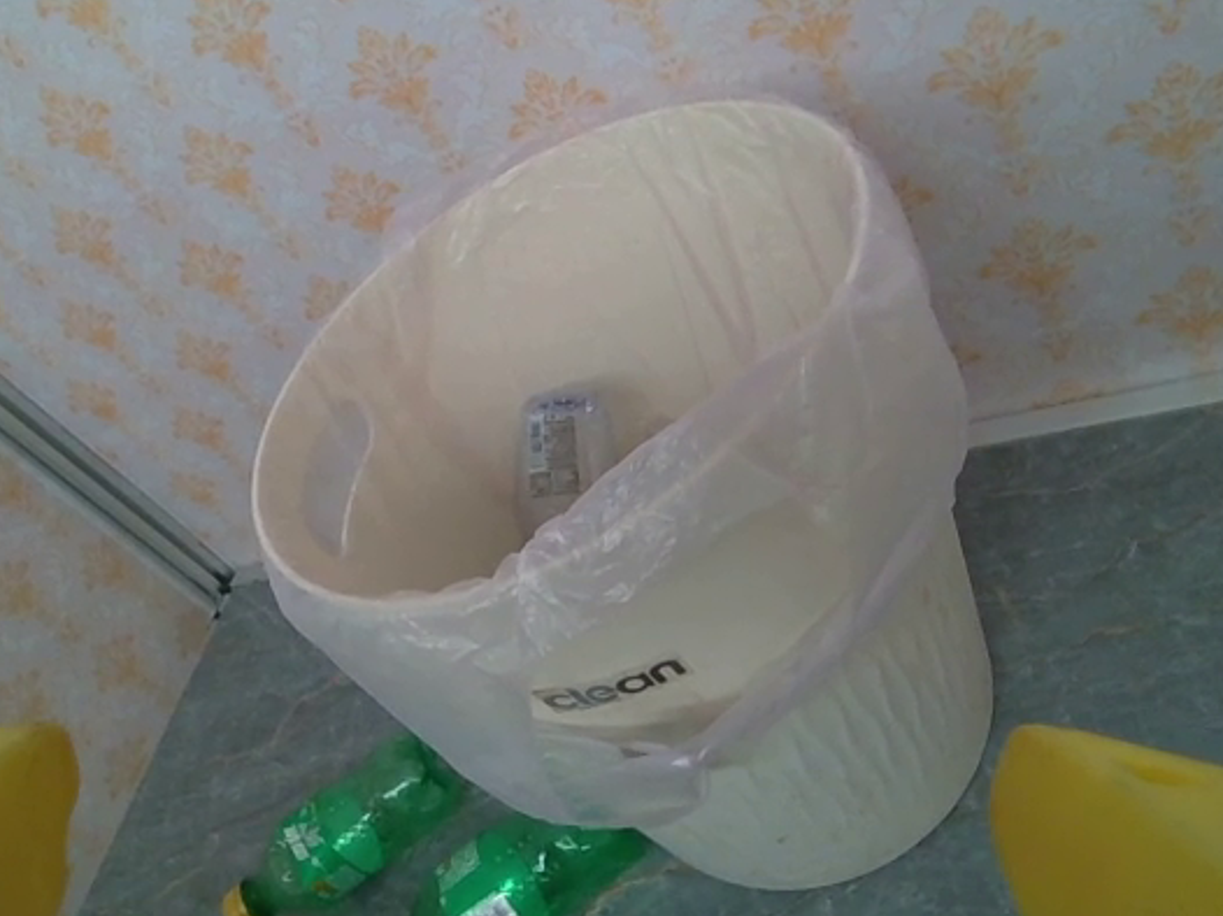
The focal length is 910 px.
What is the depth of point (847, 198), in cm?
31.8
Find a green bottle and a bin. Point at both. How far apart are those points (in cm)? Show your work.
Green bottle: pixel (528, 875), depth ≈ 46.8 cm
Bin: pixel (728, 661), depth ≈ 28.2 cm
Difference across the image ≈ 17.1 cm
Depth difference = 46.8 - 28.2 = 18.6 cm
Straight-line distance = √(difference across the image² + depth difference²) = √(17.1² + 18.6²) = 25.3 cm
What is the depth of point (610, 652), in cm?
27.4
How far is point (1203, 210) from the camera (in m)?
0.47
